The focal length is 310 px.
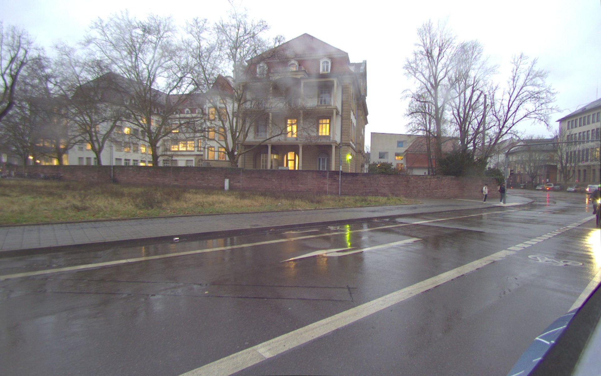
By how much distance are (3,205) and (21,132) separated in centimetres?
4377

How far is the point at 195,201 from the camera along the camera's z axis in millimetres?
14071

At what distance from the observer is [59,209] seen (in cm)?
1043

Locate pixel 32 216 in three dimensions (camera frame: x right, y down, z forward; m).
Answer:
(-7.84, 0.90, 9.24)

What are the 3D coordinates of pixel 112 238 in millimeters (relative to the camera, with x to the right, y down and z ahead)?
(-4458, 1255, 7542)

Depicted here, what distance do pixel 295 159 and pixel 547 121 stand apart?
95.4 ft

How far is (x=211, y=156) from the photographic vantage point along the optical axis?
228ft

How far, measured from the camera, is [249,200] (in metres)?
16.0

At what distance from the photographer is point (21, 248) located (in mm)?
6314

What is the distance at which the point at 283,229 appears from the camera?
10215mm

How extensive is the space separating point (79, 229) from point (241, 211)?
18.8ft

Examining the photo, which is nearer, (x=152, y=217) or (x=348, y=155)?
(x=152, y=217)

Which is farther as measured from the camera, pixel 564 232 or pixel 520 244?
pixel 564 232

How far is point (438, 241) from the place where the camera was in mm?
8527

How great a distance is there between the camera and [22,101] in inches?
1541

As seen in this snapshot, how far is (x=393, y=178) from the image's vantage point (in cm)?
3060

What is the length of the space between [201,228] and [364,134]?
2383 inches

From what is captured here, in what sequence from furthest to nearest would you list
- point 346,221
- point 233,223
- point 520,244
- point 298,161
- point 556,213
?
point 298,161, point 556,213, point 346,221, point 233,223, point 520,244

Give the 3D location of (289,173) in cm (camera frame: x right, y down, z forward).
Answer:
(-69, -105, 3143)

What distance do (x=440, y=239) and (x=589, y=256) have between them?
121 inches

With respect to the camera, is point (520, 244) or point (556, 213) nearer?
point (520, 244)

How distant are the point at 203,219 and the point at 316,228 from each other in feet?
12.9

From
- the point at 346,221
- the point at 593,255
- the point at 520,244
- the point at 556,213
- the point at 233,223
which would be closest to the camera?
the point at 593,255
